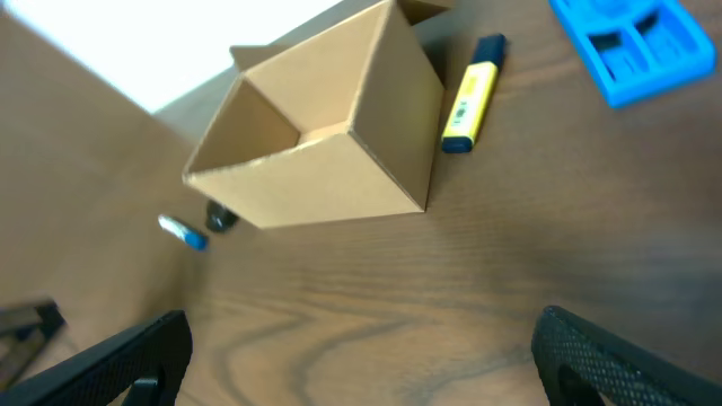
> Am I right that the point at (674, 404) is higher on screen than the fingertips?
no
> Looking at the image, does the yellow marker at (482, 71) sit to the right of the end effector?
yes
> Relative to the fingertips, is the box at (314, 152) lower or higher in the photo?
higher
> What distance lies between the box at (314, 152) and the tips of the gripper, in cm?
15.6
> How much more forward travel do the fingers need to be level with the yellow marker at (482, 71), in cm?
24.5
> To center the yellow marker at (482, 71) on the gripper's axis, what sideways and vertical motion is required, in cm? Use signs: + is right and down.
[10.0, -4.4]
